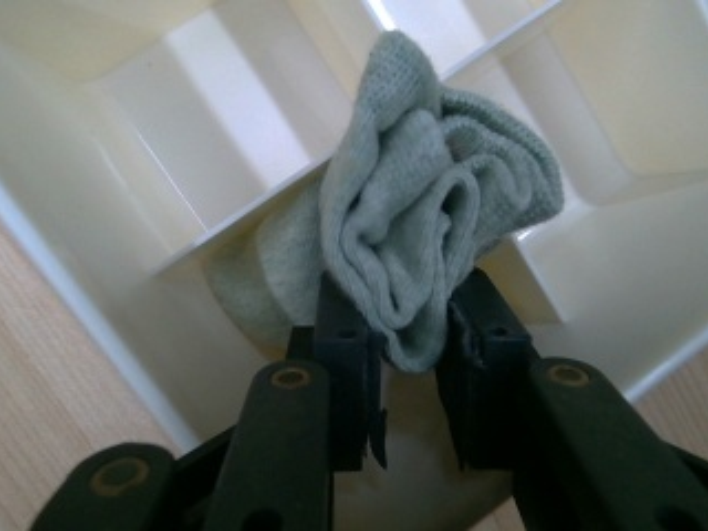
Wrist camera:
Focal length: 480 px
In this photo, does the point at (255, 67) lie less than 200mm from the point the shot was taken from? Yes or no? yes
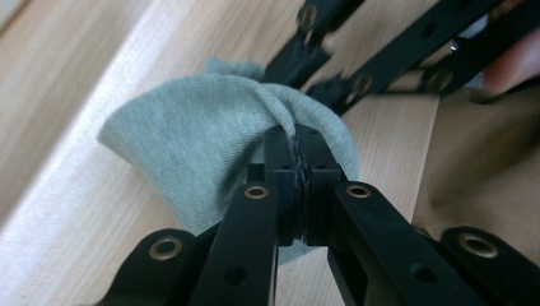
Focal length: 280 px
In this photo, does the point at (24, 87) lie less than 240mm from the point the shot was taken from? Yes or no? yes
